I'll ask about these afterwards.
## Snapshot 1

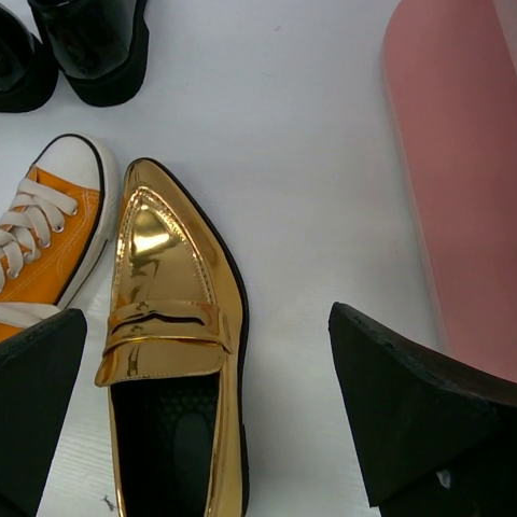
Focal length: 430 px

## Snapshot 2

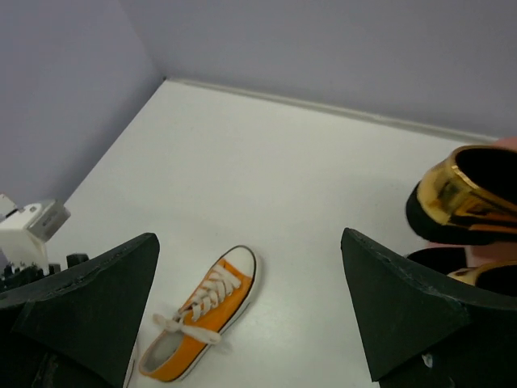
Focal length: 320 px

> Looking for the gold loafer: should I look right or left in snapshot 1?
left
